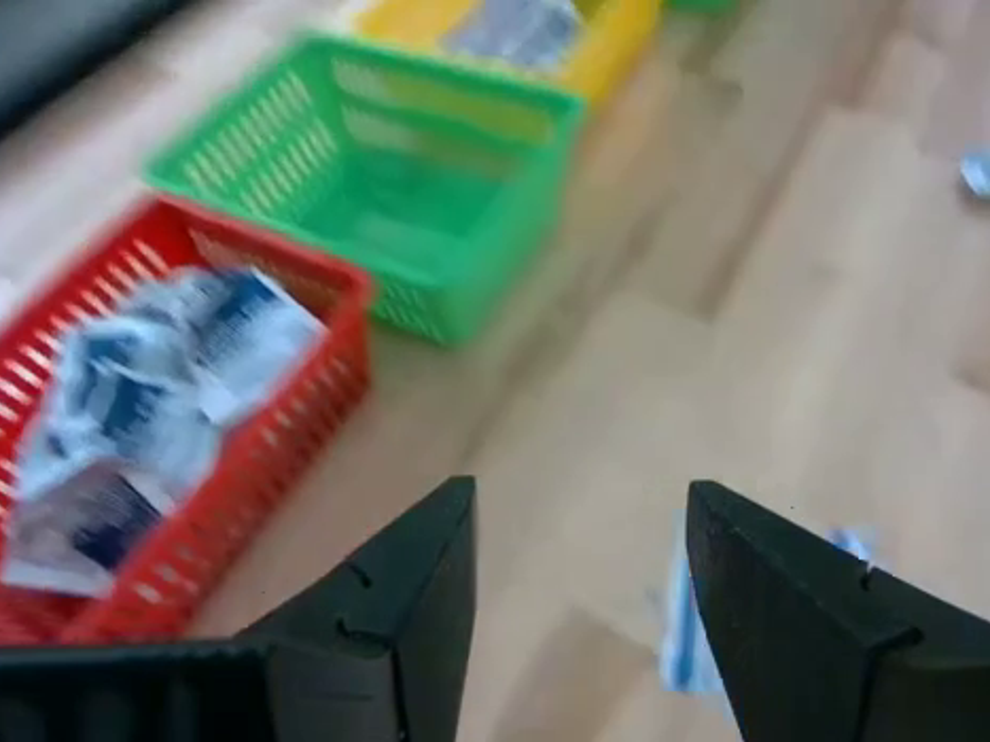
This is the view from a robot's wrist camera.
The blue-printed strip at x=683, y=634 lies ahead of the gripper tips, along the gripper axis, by 7.8 centimeters.
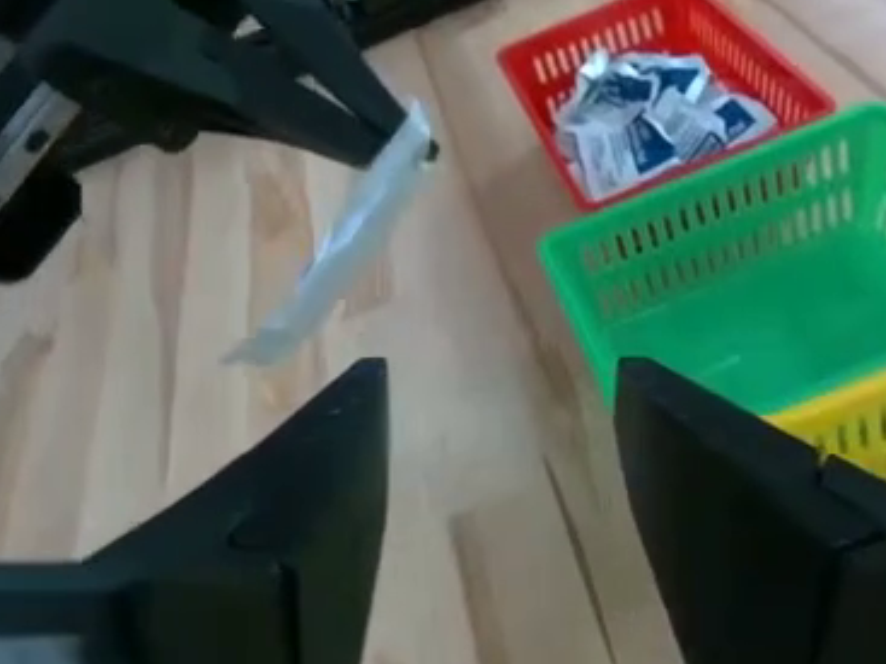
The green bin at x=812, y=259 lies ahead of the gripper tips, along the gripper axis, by 22.1 centimeters.
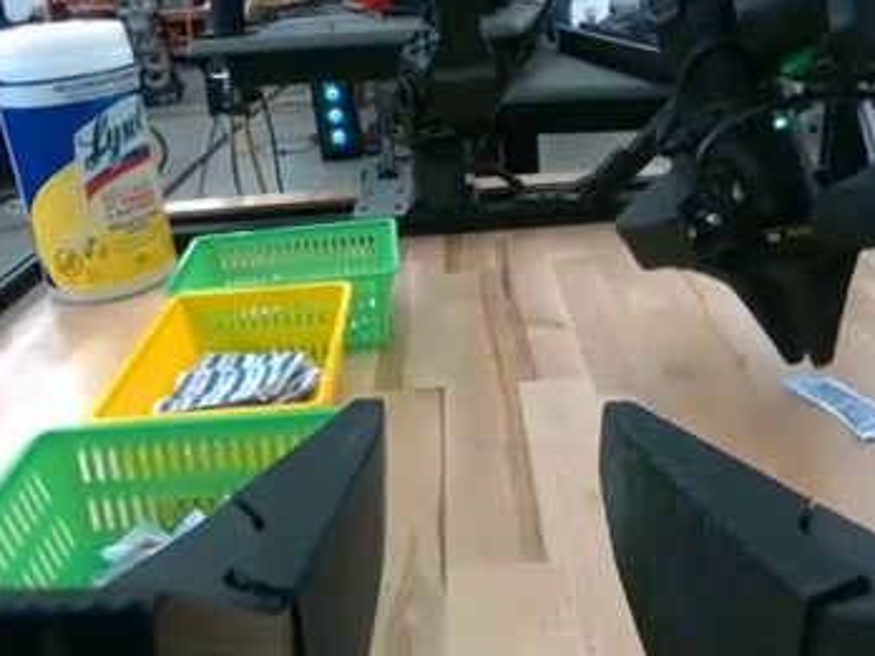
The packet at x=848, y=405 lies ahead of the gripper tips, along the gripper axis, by 33.3 centimeters.
